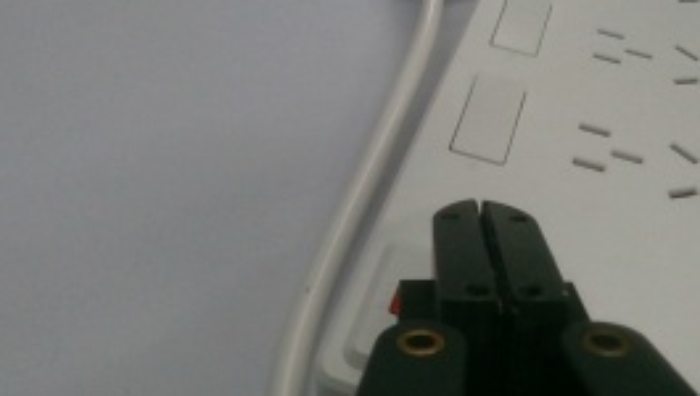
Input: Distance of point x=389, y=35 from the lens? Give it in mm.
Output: Somewhere near 206 millimeters.
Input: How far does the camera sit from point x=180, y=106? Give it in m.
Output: Estimated at 0.183 meters.
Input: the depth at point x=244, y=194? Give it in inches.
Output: The depth is 6.4 inches.
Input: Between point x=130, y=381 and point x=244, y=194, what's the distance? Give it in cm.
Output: roughly 5.5 centimeters
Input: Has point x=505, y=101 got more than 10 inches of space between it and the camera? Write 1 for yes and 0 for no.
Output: 0
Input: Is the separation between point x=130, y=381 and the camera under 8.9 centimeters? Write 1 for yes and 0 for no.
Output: 0
